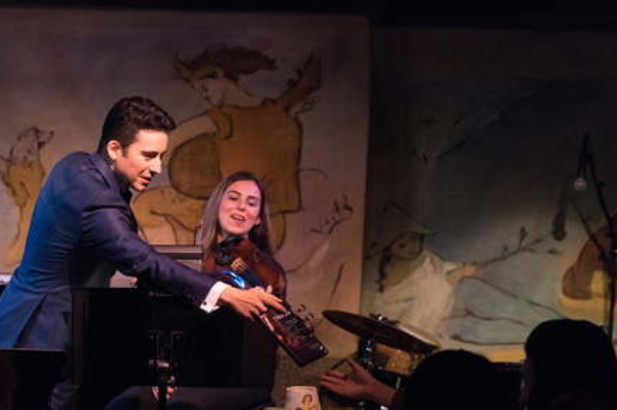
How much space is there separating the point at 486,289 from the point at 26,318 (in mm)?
3516

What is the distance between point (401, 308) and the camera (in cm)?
605

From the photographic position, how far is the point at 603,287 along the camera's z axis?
6.01 m

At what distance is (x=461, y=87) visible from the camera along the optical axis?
20.0 ft

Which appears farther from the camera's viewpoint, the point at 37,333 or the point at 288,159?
the point at 288,159

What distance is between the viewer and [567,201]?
6085 mm

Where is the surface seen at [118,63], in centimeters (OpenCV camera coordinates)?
(-125, -93, 604)

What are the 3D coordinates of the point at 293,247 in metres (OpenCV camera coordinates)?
(-0.10, 0.28, 5.94)

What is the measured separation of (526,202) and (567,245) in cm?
38

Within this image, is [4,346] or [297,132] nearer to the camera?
[4,346]

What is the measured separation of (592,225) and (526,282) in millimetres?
567

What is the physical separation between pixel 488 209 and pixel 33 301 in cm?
354

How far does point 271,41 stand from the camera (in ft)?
19.6

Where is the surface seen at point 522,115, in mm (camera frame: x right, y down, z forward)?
(1401, -585, 6103)

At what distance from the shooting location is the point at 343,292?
5.87 meters

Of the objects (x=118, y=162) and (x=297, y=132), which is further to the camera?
(x=297, y=132)

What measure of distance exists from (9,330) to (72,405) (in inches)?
14.7

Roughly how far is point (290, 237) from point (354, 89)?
1046 millimetres

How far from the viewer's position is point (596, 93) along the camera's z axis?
20.0 feet

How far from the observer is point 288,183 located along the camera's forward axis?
5.95 meters

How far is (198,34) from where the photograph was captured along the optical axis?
598 centimetres
